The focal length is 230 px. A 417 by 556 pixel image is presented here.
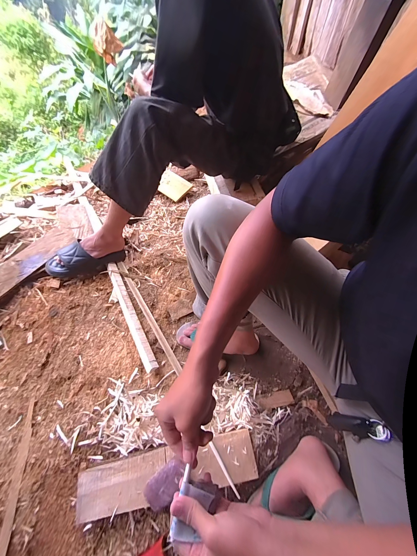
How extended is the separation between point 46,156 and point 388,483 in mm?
2567

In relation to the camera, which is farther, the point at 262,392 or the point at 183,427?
the point at 262,392

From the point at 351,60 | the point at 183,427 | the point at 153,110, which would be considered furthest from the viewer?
the point at 351,60

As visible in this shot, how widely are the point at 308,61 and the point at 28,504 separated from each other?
1.92 m

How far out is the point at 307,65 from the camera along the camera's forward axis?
110.4 cm

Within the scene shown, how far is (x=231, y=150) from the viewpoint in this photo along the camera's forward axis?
769mm

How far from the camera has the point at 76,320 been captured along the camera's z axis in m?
0.75

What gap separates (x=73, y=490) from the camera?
551 mm

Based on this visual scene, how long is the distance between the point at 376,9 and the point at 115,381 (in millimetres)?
1427

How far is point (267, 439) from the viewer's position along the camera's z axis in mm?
585

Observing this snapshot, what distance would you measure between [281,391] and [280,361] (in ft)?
0.30

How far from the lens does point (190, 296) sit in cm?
81.0

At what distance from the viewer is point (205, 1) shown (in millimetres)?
508

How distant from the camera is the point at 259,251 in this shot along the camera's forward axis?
32.4 centimetres

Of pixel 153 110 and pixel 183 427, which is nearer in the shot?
pixel 183 427

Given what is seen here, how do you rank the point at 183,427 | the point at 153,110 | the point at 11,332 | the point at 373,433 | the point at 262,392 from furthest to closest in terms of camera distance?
the point at 11,332
the point at 262,392
the point at 153,110
the point at 373,433
the point at 183,427

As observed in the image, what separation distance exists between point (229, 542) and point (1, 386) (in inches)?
29.35

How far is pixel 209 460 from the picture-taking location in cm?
54.5

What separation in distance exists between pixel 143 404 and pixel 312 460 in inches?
17.09

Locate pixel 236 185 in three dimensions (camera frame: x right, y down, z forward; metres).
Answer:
(0.113, -0.366, 0.891)

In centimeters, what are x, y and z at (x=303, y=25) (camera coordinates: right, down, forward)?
(58.3, -154.6, 138.0)

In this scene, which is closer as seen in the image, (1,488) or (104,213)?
(1,488)

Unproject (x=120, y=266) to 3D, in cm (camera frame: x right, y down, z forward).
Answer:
(-34.3, -4.3, 88.1)
